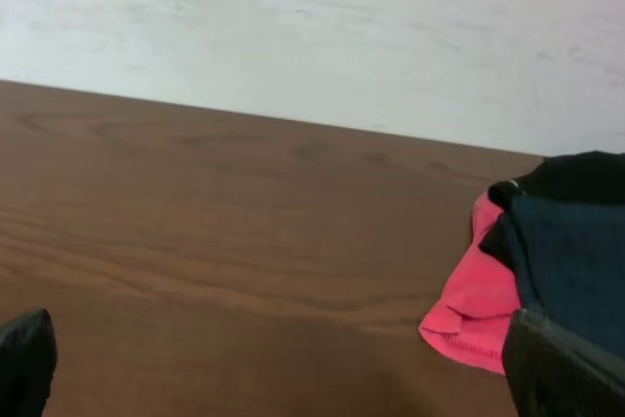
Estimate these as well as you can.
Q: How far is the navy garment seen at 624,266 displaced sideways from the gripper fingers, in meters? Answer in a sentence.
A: With respect to the gripper tips, the lateral displacement of the navy garment seen at 624,266 is 0.282 meters to the right.
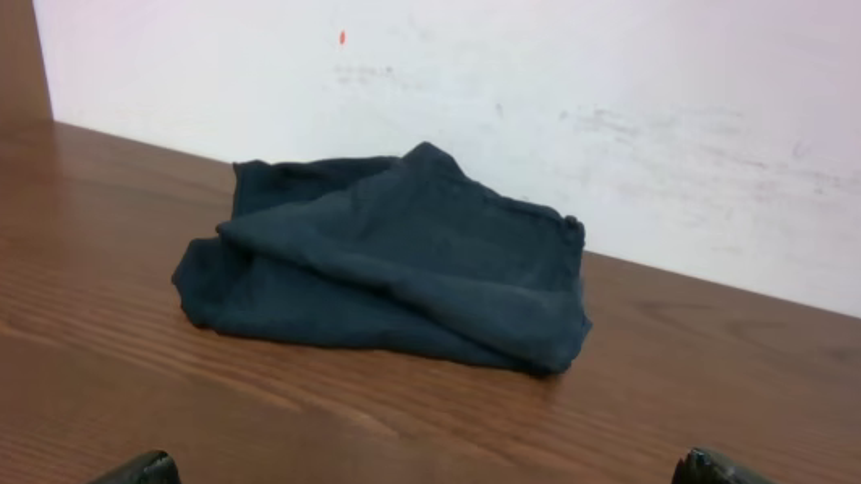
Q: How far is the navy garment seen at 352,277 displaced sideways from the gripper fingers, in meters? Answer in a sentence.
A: With respect to the gripper tips, the lateral displacement of the navy garment seen at 352,277 is 0.054 meters to the left.
